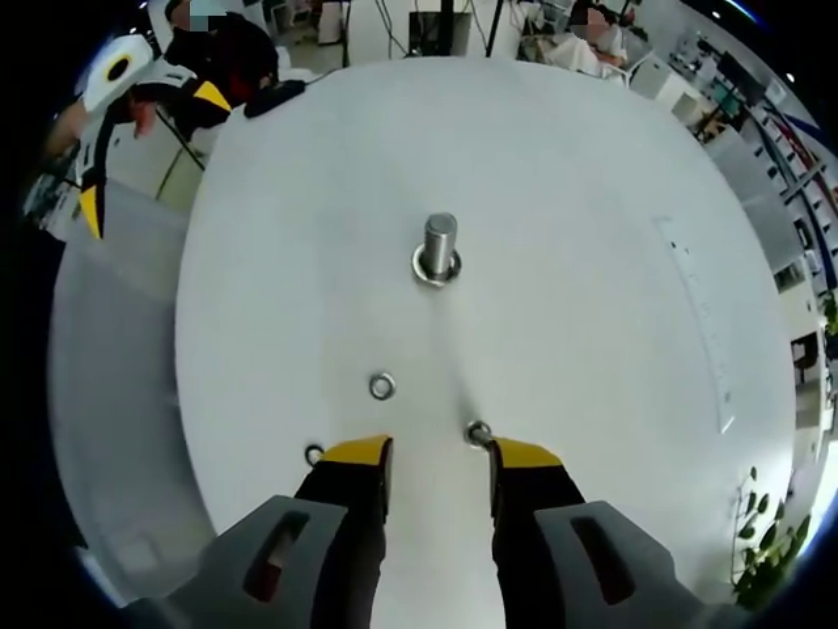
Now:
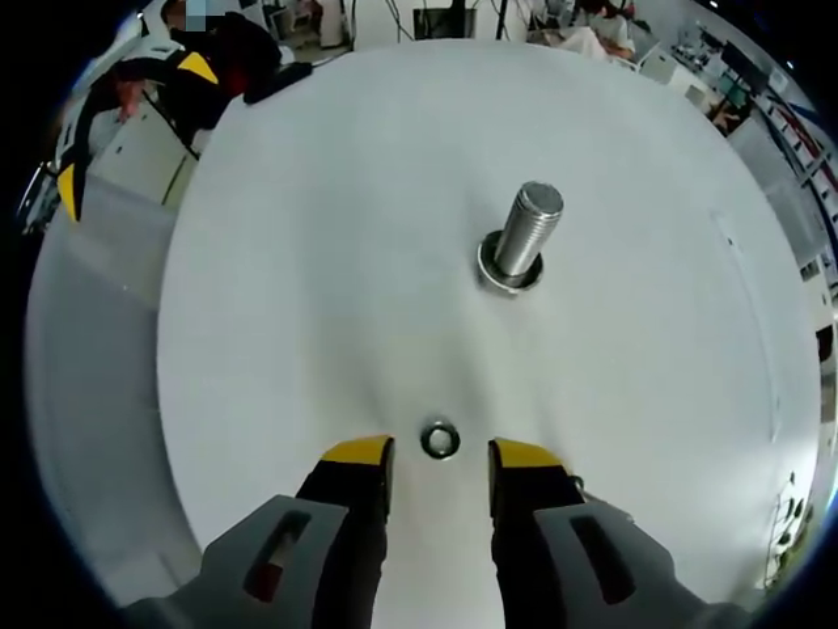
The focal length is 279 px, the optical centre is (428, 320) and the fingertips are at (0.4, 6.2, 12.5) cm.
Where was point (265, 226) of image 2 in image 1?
[264, 233]
